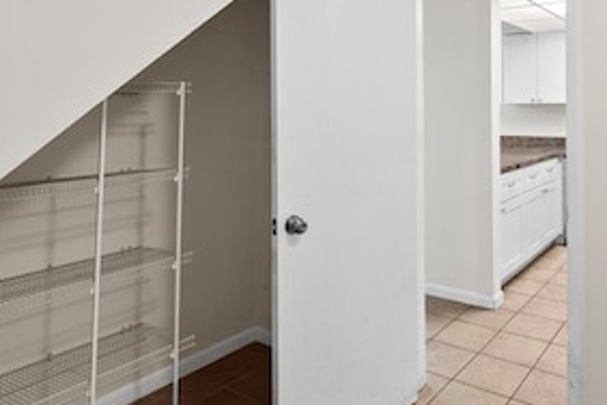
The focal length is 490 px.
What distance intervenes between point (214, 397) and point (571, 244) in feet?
5.87

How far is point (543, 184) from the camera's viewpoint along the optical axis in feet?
13.0

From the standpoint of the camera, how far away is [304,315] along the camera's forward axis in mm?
1881

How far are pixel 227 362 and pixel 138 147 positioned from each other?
1.25 metres

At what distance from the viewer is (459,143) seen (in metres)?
3.21

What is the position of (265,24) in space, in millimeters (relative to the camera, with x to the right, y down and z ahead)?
(-184, -1004, 2732)

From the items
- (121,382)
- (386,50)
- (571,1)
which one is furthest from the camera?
(121,382)

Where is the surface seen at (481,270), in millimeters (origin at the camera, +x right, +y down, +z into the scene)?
(1224, 445, 3256)

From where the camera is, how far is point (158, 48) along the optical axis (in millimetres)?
1383

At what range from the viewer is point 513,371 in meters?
2.51

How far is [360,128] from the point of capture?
1.93 m

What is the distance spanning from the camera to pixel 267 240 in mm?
3053

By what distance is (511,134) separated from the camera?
5060mm

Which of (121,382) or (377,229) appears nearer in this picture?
(377,229)

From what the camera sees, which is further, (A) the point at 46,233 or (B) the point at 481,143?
(B) the point at 481,143

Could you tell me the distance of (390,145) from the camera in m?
2.05

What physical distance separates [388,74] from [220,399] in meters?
1.69

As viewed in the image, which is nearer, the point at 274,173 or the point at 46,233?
the point at 274,173

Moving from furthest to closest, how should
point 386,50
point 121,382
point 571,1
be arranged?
point 121,382 > point 386,50 > point 571,1

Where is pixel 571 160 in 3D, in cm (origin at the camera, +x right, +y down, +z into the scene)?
(102, -15, 168)

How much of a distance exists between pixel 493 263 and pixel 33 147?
2.75 metres

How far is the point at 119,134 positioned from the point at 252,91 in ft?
2.46

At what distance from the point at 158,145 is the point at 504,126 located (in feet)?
13.0
